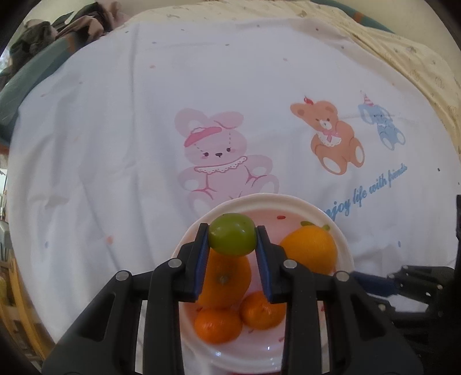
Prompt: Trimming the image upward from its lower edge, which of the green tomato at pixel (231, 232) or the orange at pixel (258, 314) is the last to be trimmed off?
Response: the green tomato

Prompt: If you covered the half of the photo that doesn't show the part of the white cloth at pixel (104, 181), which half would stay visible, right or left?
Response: left

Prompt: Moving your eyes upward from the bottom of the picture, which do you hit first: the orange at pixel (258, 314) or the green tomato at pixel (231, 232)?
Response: the orange

